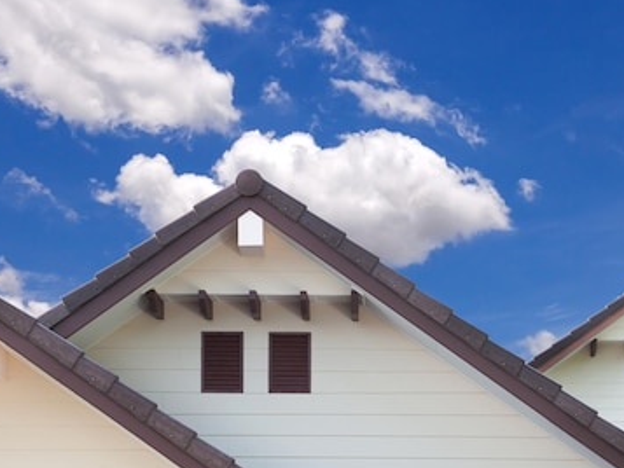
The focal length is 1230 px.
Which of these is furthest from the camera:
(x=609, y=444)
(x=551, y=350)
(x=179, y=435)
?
(x=551, y=350)

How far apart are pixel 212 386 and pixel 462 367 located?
272cm

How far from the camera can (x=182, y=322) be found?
13.4 meters

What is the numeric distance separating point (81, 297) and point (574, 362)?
1168cm

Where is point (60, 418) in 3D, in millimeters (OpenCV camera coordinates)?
(-2076, 1521, 10182)

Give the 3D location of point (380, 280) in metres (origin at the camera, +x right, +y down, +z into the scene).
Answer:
(0.67, 0.46, 12.09)

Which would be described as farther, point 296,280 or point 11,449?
point 296,280

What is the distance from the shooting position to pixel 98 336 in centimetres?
1335

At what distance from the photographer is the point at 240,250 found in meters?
12.9

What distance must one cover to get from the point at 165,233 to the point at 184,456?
3308 mm

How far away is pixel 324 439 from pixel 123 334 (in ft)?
8.09

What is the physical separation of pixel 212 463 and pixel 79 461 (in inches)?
49.8

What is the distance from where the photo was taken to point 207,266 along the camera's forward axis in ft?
43.1

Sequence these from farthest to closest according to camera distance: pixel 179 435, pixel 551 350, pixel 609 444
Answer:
pixel 551 350 > pixel 609 444 > pixel 179 435

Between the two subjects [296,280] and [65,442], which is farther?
[296,280]

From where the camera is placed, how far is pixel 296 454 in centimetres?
1311

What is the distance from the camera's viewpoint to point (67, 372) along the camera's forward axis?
31.5 feet

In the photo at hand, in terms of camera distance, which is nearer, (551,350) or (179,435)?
(179,435)

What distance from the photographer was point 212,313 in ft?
43.7

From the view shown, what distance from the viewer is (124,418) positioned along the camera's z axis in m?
9.58

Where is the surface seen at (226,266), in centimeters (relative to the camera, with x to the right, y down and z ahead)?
(-91, 34, 1310)

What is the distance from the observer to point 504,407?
12.9 meters

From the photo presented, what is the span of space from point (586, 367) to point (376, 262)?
10.5m
